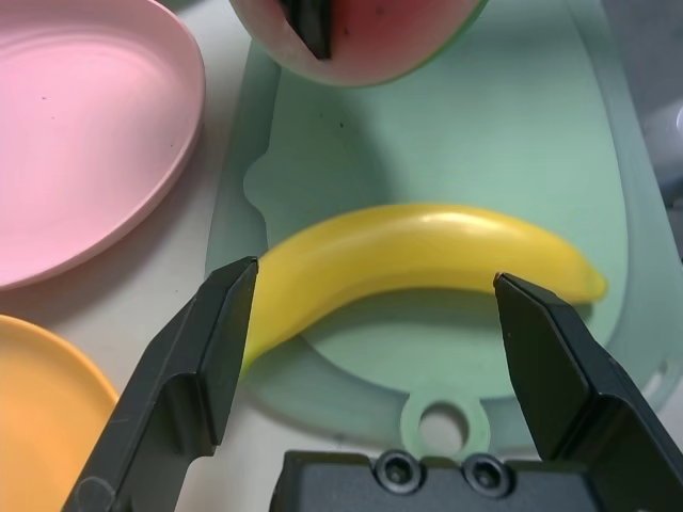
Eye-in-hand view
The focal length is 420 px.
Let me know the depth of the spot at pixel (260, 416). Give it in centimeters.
approx. 17.7 centimeters
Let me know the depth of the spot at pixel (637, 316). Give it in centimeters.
approx. 18.8 centimeters
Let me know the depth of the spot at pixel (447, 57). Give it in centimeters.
approx. 25.4 centimeters
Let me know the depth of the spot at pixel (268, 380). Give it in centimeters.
approx. 18.3 centimeters
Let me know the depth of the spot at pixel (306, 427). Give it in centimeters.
approx. 17.4 centimeters
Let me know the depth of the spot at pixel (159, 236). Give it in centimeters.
approx. 21.4 centimeters
